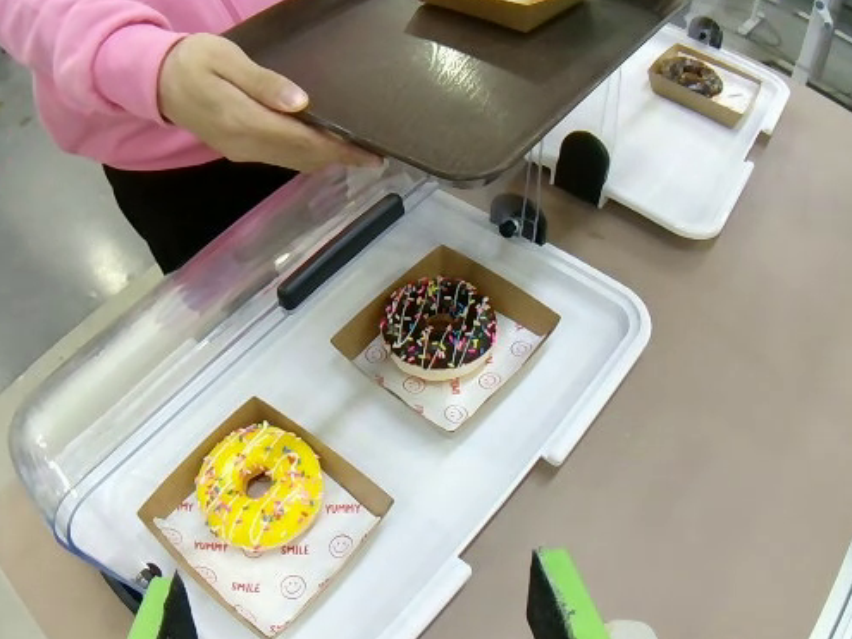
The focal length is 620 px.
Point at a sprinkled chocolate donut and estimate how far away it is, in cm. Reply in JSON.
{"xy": [436, 324], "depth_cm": 48.5}
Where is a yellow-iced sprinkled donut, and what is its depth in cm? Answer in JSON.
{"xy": [267, 522], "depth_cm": 42.2}
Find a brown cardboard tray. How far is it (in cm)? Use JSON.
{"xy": [508, 14], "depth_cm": 41.3}
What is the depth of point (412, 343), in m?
0.48
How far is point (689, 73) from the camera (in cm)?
67.1
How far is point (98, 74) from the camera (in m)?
0.41
